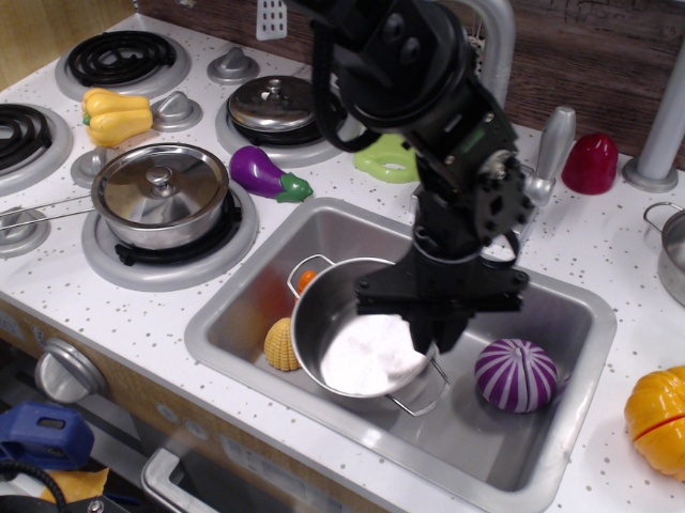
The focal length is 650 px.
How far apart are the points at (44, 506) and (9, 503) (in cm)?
1.4
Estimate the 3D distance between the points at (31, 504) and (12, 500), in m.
0.008
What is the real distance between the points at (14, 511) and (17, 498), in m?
0.005
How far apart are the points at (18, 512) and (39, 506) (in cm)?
0.8
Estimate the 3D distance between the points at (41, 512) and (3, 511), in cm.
1.5
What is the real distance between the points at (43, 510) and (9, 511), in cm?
1.4
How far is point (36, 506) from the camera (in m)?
0.263
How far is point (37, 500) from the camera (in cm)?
26.4
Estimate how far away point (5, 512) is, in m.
0.261
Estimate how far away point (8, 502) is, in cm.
26.4
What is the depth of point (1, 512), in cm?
26.1
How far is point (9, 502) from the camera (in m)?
0.264
